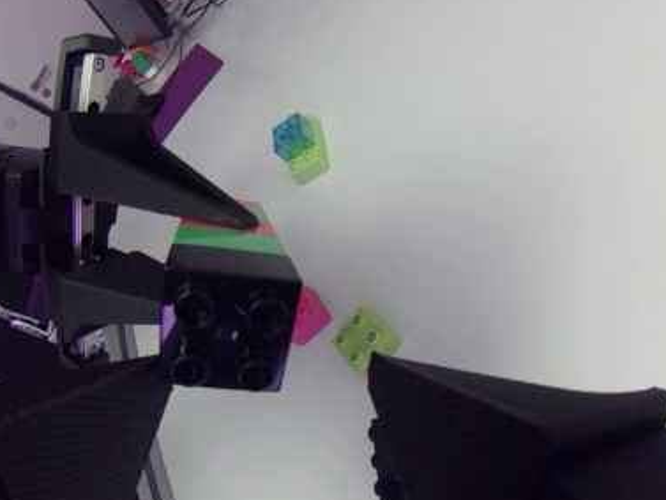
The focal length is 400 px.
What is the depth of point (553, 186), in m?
0.20
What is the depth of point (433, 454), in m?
0.08
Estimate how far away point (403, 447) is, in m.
0.10
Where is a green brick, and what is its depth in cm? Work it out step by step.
Pixel: (364, 338)
Opposite edges: (346, 360), (384, 322)
Size in pixels = √((384 - 346)² + (360 - 322)²) = 54 px
True size ≈ 3.2 cm
Depth = focal length × true size / size in pixels = 400 × 3.2 / 54 = 23.7 cm
